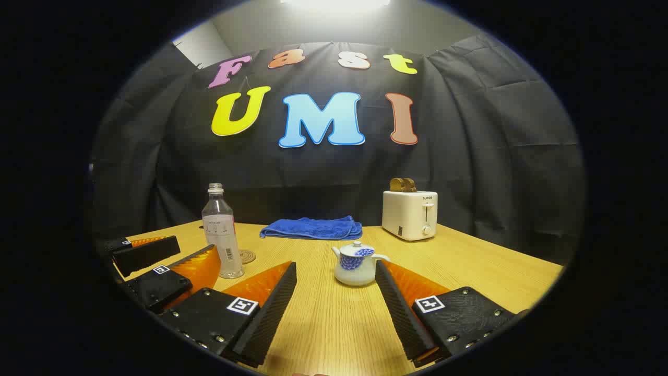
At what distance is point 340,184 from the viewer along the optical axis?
662 millimetres

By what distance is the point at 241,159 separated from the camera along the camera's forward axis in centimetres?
62.0

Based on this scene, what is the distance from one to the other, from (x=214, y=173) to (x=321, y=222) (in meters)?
0.56

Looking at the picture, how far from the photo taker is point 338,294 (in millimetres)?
219

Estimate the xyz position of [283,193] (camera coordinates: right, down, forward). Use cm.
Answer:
(-20.8, 0.5, 65.4)

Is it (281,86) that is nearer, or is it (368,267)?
(368,267)

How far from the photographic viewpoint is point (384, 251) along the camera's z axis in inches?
15.74

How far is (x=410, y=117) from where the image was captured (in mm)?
678

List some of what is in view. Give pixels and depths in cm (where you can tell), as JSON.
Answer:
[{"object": "wooden worktop", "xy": [469, 260]}, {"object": "toaster", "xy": [410, 214], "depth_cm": 44.6}, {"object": "coaster", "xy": [246, 256], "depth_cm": 34.3}, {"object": "folded blue towel", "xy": [313, 227], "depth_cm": 54.9}, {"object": "teapot", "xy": [357, 266], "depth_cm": 23.4}]

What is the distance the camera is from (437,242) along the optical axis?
16.56 inches

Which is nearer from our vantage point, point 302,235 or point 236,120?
point 302,235

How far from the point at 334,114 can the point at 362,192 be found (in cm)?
40.0

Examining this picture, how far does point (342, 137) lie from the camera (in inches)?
25.44

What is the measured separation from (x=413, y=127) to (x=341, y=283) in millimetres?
778

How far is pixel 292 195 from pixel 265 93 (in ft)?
1.89

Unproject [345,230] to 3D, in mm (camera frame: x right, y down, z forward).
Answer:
(37, 145, 549)

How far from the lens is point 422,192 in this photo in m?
0.45

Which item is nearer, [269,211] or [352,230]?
[352,230]
